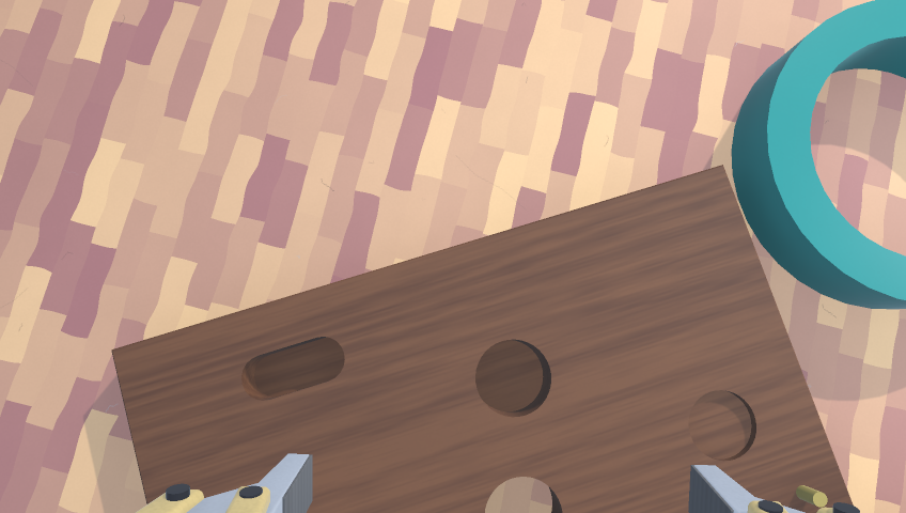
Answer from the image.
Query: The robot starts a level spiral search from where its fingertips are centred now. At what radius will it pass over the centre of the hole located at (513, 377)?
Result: 2.5 cm
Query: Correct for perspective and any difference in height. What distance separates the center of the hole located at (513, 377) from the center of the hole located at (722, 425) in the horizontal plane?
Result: 6.7 cm
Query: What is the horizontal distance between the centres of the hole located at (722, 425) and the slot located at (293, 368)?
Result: 13.6 cm
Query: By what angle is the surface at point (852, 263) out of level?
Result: 0°
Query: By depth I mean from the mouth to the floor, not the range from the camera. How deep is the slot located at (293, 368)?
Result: 1.3 cm
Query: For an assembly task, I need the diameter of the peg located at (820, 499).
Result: 0.4 cm
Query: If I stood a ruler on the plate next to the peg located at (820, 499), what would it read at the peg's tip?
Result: 0.8 cm
